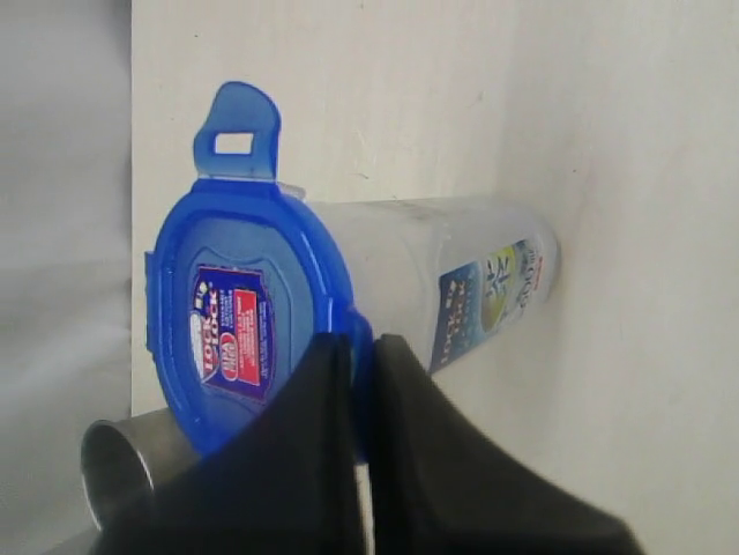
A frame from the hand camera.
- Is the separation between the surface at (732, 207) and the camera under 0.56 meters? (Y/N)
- Y
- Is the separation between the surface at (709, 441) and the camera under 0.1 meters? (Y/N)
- N
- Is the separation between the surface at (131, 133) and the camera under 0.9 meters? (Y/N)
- Y
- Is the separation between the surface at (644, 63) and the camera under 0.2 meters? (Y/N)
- N
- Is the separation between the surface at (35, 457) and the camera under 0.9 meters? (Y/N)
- Y
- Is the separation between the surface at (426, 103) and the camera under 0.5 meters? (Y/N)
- Y
